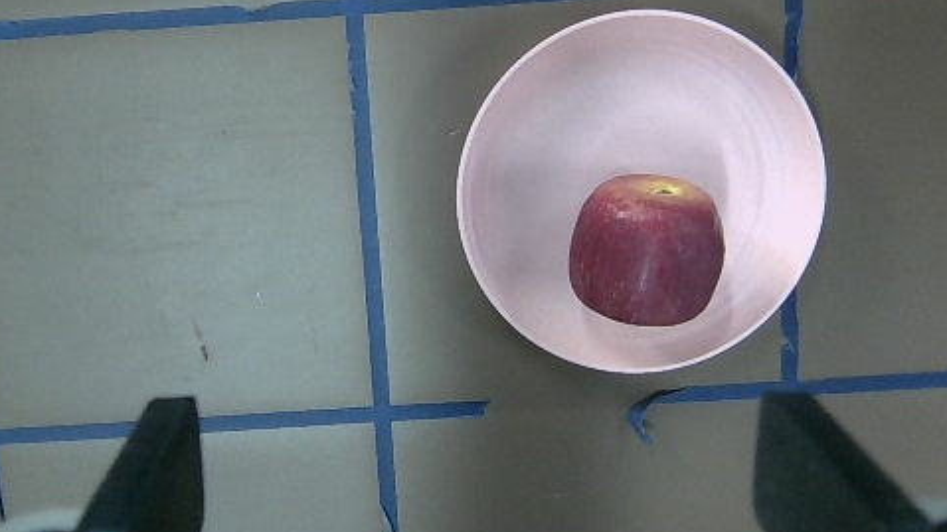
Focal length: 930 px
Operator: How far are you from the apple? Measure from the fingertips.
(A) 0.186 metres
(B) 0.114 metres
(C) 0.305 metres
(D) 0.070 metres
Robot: C
